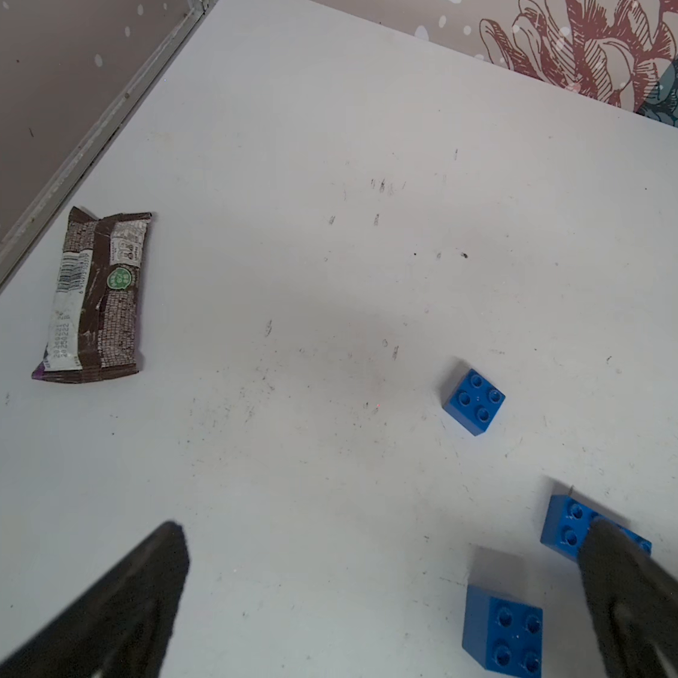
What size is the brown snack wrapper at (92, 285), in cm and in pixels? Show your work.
Real span ≈ 11.5 cm
Edge pixels: (84, 382), (99, 219)
Span in pixels = √((99 - 84)² + (382 - 219)²) = 164 px
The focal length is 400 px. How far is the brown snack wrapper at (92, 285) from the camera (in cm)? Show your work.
Depth = focal length · real span / span in pixels = 400 · 11.5 / 164 = 28.0 cm
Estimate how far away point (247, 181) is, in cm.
35.9
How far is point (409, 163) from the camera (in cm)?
39.5
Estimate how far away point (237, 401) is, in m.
0.284
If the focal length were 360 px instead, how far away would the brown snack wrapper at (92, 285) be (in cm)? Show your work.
Depth = focal length · real span / span in pixels = 360 · 11.5 / 164 = 25.2 cm
